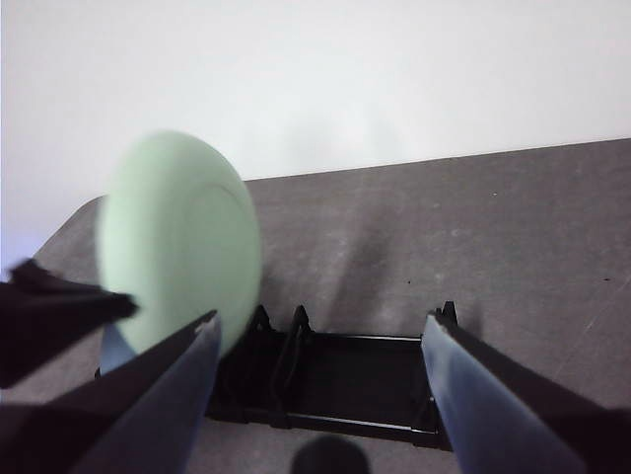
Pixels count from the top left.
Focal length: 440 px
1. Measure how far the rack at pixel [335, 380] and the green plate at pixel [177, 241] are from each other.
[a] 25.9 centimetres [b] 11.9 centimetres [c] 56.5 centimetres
[a] 25.9 centimetres
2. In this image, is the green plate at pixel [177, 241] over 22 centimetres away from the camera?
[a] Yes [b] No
[a] Yes
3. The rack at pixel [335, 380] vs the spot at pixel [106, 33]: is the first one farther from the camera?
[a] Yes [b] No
[b] No
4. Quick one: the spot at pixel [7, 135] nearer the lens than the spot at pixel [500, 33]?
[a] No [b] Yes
[a] No
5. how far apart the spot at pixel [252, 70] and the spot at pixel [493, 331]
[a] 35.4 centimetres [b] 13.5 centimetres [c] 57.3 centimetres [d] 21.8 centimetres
[c] 57.3 centimetres
